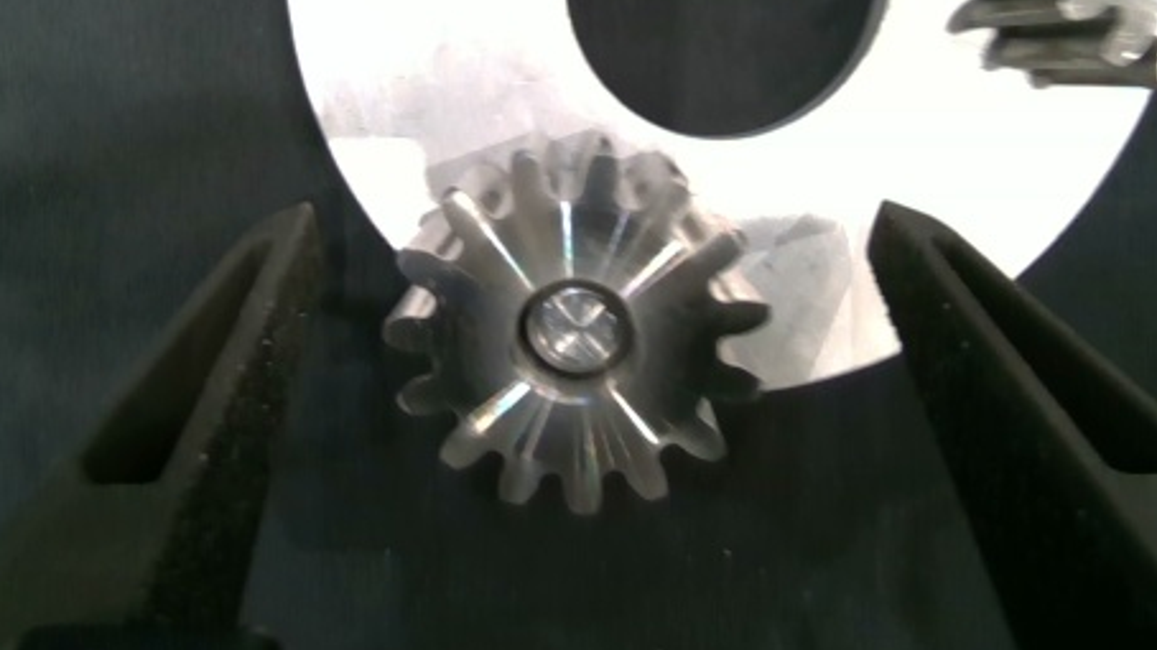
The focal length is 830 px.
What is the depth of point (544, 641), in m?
0.163
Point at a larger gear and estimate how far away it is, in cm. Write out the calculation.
Pixel: (569, 347)
Edge pixels: (547, 475), (612, 151)
Apparent size = √((612 − 547)² + (475 − 151)²) = 330 px
True size ≈ 4.4 cm
Distance from the camera = focal length × true size / apparent size = 830 × 4.4 / 330 = 11.1 cm
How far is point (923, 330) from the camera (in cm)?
11.2
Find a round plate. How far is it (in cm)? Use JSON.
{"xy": [454, 39], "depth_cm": 12.7}
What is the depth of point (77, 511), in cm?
7.5
